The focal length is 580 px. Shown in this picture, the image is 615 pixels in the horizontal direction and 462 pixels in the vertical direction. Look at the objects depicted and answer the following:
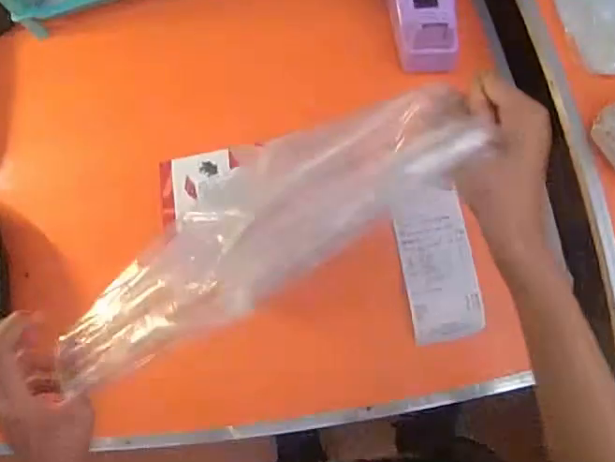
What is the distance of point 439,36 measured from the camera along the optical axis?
1.996ft

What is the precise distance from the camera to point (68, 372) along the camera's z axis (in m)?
0.372

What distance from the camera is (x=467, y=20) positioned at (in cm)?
67.3

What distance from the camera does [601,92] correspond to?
1.761ft

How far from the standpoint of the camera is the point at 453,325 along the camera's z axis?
0.595 m
